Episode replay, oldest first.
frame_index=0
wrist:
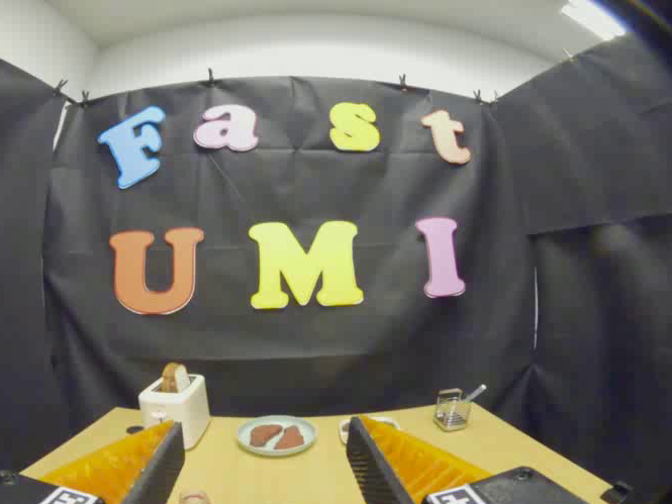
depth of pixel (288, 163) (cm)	111
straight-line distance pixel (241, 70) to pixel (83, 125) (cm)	73
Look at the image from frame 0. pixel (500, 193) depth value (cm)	122
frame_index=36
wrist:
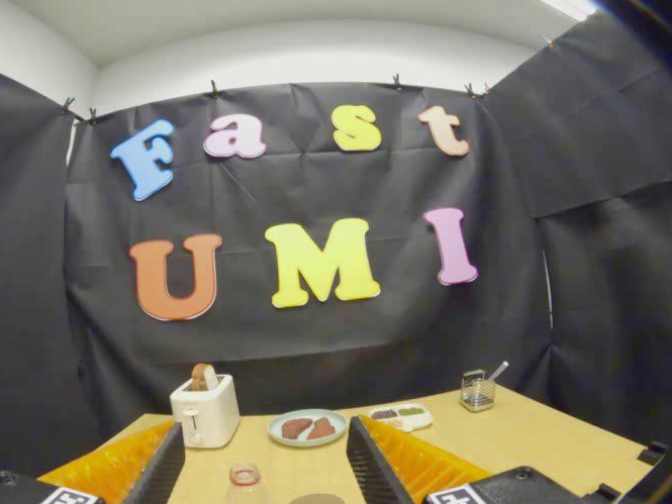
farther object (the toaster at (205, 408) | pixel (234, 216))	pixel (234, 216)
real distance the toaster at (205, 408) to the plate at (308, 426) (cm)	26
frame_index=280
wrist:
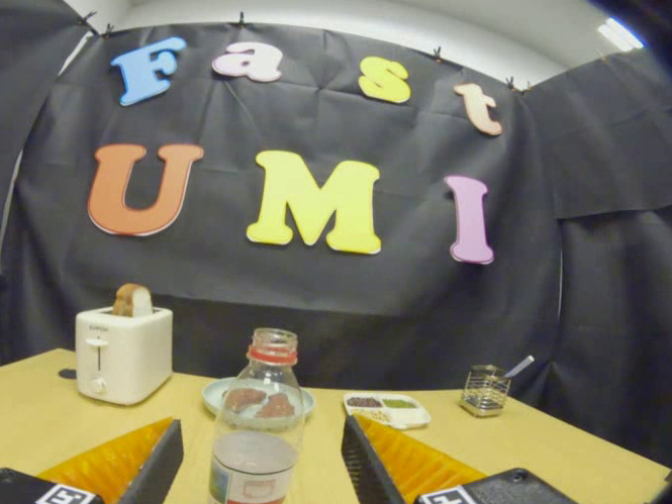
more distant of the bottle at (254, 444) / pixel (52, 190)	pixel (52, 190)
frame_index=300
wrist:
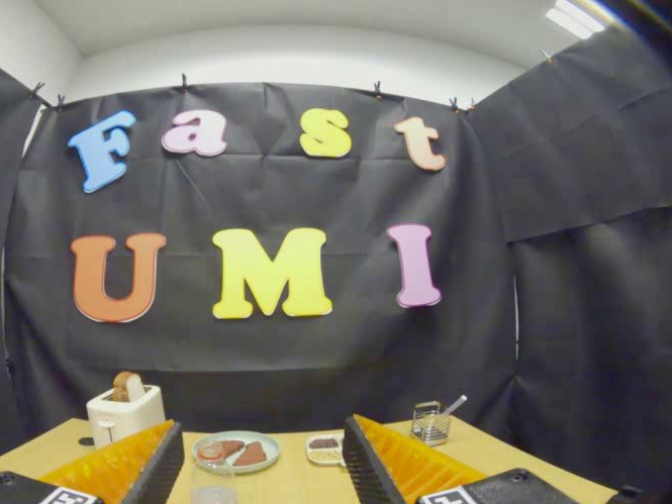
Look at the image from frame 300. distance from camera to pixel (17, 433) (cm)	52
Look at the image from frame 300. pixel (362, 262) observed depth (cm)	104
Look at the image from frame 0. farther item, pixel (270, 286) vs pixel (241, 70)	pixel (241, 70)
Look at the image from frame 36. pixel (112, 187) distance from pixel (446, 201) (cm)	127
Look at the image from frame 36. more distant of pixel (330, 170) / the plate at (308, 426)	pixel (330, 170)
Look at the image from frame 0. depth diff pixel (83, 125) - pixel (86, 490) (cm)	94
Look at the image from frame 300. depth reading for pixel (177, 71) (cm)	118
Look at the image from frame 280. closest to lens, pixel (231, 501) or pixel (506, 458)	pixel (231, 501)
